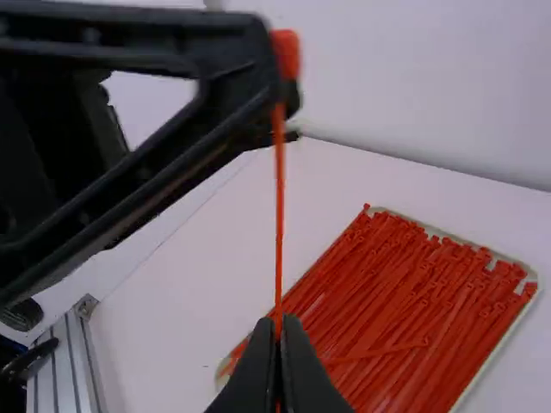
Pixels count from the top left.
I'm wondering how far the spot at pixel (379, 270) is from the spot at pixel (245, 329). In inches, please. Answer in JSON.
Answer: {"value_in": 8.8}
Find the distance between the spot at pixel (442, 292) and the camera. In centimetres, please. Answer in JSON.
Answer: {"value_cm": 41.2}
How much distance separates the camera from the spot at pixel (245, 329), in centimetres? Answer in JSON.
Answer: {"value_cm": 52.8}
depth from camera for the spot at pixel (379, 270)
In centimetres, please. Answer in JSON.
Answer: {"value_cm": 47.8}
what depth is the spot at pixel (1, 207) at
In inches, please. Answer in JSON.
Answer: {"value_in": 2.7}
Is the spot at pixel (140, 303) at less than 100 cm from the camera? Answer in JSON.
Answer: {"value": true}
